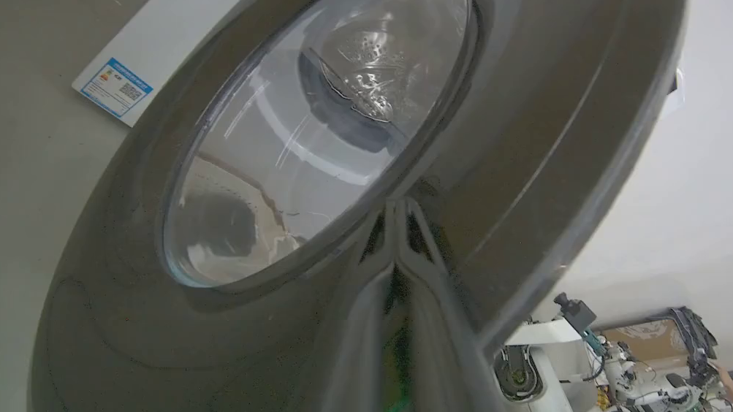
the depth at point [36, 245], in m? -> 0.523 m
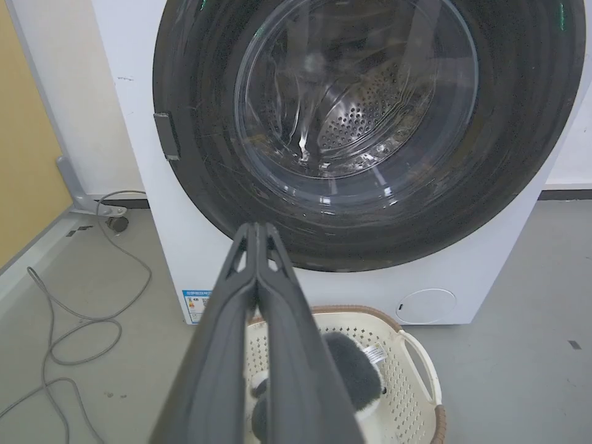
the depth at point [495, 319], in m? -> 0.728 m
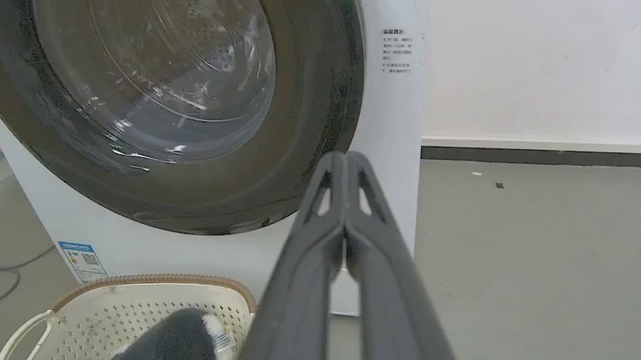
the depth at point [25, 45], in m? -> 0.473 m
